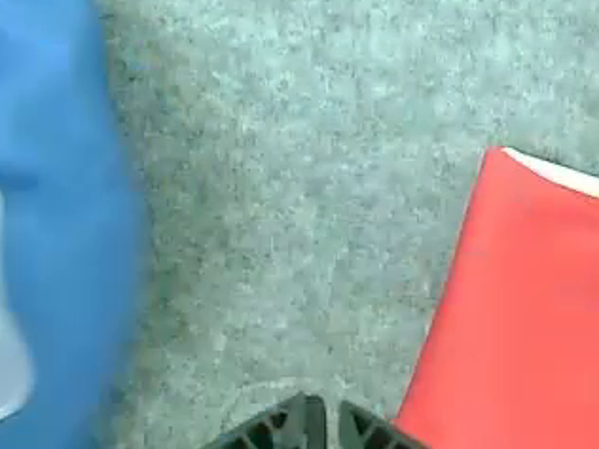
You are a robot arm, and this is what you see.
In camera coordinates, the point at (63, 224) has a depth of 25.7 centimetres.
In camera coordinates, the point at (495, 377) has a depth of 24.5 centimetres.
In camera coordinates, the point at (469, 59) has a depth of 30.0 centimetres.
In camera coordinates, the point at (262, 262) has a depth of 28.6 centimetres.
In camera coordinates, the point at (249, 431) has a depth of 12.5 centimetres.
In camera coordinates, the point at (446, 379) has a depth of 24.6 centimetres.
